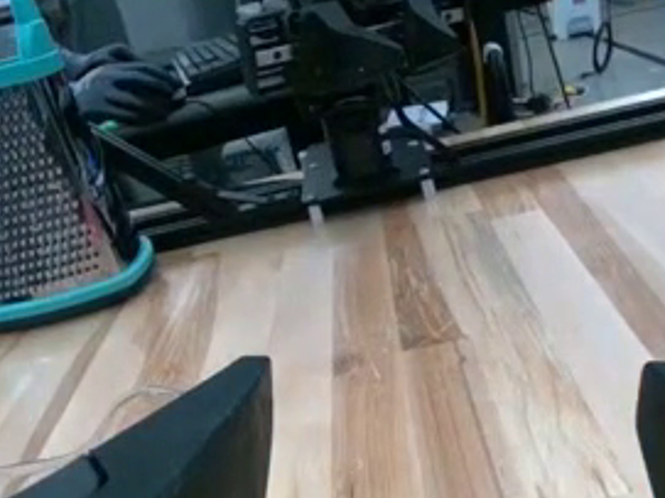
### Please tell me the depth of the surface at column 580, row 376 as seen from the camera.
The surface at column 580, row 376 sits about 0.416 metres away.

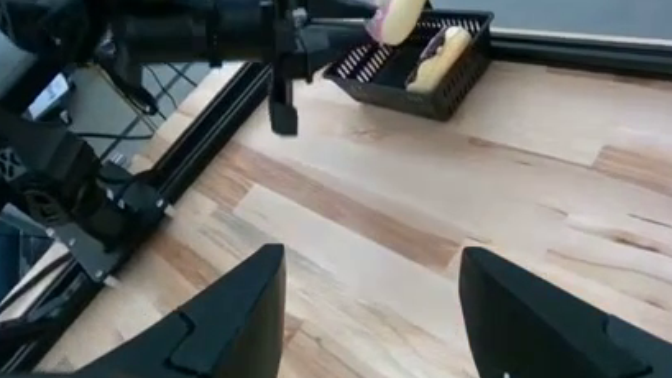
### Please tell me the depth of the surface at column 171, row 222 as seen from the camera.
The surface at column 171, row 222 sits about 0.655 metres away.

